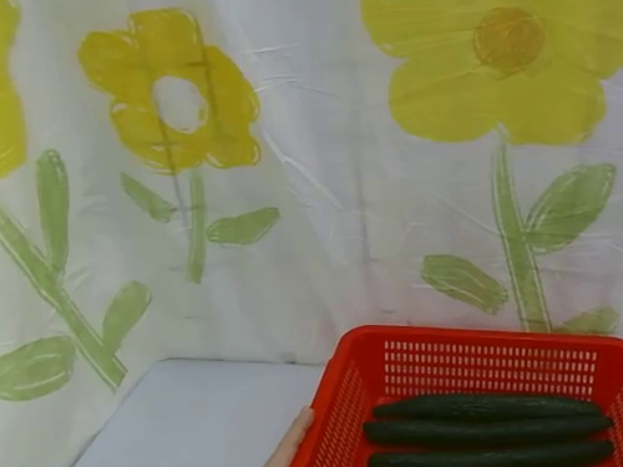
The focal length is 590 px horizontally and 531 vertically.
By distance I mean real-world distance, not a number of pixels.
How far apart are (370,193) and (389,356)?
0.217m

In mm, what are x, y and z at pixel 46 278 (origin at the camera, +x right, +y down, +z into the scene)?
(-246, 47, 630)

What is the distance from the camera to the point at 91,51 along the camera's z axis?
0.613 m

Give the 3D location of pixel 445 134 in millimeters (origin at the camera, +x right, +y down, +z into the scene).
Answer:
(133, -110, 575)

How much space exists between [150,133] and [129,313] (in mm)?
259

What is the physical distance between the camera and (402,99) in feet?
1.868

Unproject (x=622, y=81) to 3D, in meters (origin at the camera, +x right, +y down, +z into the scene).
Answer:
(0.288, -0.159, 0.507)

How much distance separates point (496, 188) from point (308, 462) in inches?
13.62

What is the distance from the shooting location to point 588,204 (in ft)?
1.914

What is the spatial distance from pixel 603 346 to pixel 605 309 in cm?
5.6

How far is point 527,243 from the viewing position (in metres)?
0.642

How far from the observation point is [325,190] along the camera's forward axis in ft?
2.132

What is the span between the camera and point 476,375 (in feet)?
2.154

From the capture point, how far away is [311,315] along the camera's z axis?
0.761 metres

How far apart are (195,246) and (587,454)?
501 millimetres

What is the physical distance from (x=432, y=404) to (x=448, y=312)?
12.1 cm

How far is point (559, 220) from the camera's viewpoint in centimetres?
60.9

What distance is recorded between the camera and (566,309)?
662mm
